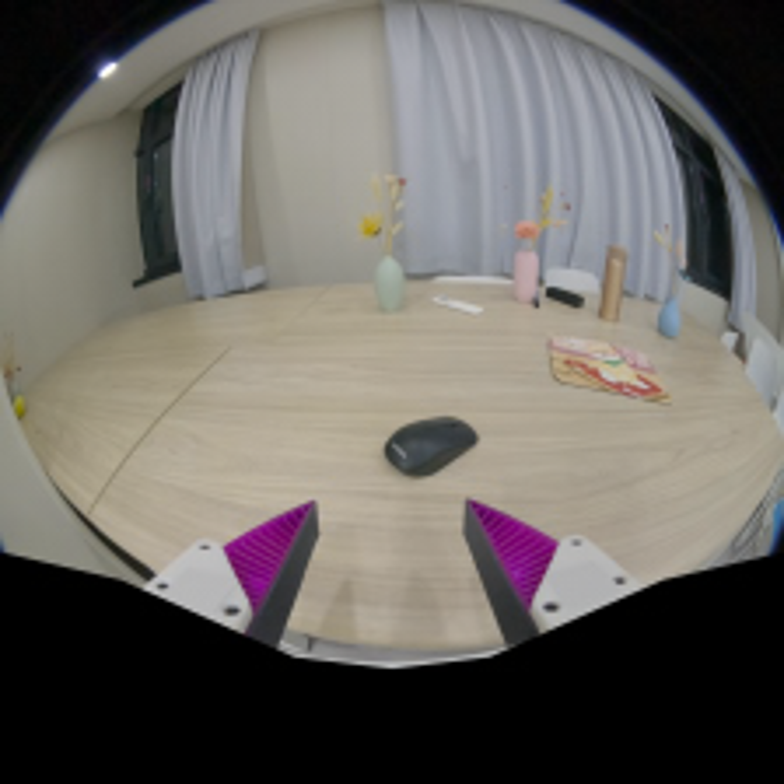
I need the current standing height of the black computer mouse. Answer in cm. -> 3.0 cm
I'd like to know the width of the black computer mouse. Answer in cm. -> 5.1 cm
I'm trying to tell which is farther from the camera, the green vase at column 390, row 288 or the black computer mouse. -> The green vase
